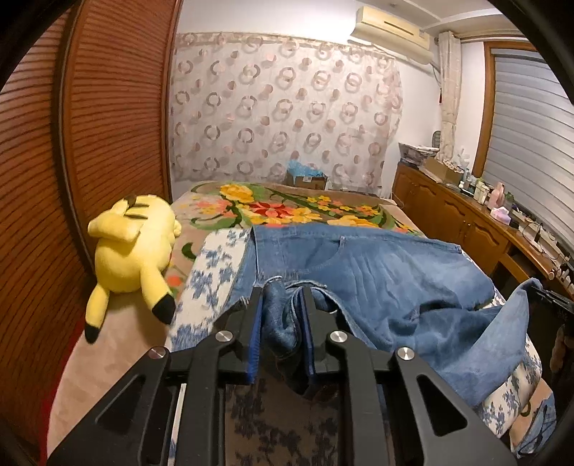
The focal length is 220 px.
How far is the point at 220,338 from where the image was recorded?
75 mm

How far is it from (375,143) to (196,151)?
1.692m

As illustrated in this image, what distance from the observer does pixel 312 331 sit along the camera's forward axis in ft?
0.261

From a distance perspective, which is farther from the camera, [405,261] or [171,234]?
[171,234]

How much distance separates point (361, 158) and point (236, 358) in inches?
85.81

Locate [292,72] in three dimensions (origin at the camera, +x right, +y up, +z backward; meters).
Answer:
(0.105, 1.445, -1.511)

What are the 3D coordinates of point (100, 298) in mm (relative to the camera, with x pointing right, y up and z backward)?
(-451, -145, -409)

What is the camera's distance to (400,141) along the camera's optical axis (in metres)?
1.848

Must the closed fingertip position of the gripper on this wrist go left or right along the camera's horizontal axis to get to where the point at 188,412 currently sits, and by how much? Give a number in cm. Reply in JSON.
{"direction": "left", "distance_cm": 2.4}

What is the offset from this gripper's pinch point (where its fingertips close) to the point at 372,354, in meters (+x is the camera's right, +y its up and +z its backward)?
(0.033, -0.006, 0.064)

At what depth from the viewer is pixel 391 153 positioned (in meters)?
1.936

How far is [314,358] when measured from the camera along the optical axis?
67 mm

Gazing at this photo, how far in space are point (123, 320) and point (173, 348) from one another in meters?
0.366

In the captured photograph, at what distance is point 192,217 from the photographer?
35.64 inches

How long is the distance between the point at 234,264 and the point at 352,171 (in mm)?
1939

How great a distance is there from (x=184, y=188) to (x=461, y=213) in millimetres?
2422

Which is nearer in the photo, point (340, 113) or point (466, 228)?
point (466, 228)

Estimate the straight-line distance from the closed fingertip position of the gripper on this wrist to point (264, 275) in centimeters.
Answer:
18.3

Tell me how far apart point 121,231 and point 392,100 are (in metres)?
2.289

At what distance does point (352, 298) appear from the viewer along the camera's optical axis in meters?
0.282

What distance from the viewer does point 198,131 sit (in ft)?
5.718

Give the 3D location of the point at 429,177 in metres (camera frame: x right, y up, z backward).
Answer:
(1.289, 0.549, -1.548)

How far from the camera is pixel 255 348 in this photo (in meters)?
0.075

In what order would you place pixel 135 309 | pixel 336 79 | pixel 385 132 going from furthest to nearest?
pixel 385 132
pixel 336 79
pixel 135 309

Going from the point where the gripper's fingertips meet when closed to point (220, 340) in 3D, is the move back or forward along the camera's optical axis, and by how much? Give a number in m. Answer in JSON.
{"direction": "back", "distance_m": 0.057}

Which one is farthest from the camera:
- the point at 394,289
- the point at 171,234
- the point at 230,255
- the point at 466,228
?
the point at 466,228

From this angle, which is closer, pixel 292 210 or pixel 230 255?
pixel 230 255
